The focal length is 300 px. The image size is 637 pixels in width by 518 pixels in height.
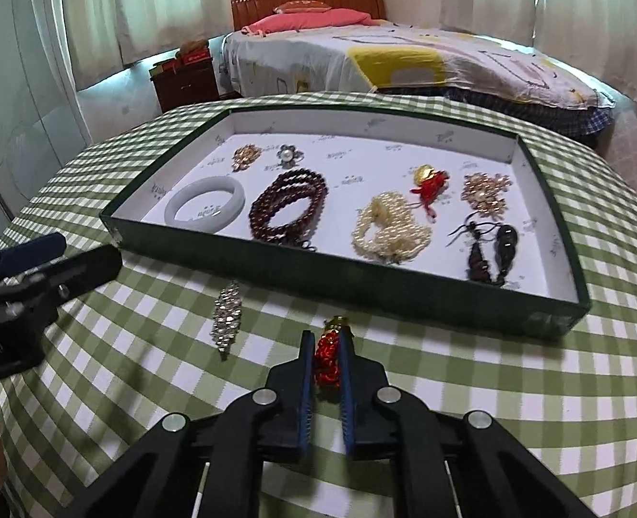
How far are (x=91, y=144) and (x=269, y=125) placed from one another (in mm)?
2563

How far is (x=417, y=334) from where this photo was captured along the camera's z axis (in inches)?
5.43

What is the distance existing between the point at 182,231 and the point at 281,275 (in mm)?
62

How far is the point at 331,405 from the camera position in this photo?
11.8 centimetres

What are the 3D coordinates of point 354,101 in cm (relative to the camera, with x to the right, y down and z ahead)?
(5.5, -25.2, 42.0)

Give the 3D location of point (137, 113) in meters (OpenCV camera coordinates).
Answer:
(-1.511, -1.219, 1.894)

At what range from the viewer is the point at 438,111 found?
399 mm

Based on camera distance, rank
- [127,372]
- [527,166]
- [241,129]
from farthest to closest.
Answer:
[241,129] > [527,166] > [127,372]

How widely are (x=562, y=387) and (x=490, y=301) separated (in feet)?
0.229

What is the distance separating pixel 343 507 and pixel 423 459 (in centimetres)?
6.8

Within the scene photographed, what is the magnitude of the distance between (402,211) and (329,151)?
4.86 inches

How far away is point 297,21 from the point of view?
1.507m

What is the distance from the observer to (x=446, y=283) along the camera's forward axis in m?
0.116

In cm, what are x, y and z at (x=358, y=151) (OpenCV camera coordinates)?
(3.8, -10.2, 26.6)

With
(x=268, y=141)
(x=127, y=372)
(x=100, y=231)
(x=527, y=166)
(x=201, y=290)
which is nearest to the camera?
(x=127, y=372)

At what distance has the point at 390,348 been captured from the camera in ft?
0.442

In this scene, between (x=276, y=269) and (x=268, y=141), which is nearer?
(x=276, y=269)

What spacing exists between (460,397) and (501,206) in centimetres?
14.7

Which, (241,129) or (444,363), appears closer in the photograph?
(444,363)

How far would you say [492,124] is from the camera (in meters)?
0.375

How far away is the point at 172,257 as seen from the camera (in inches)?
7.30

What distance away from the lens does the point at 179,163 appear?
260mm
